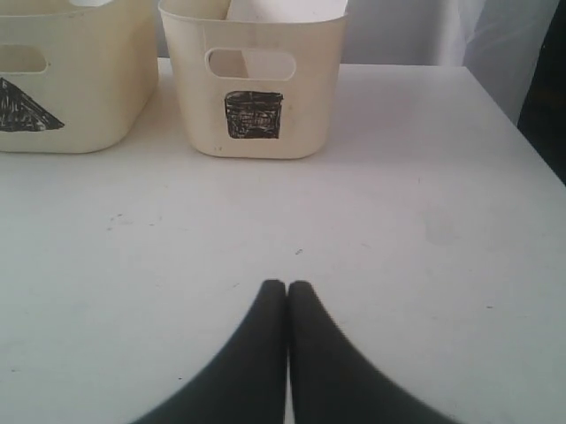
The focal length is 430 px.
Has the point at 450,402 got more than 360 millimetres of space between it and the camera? no
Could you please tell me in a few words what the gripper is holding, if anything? Nothing.
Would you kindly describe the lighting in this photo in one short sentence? The scene is evenly lit with soft, fairly bright light.
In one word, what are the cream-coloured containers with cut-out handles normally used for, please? Storage
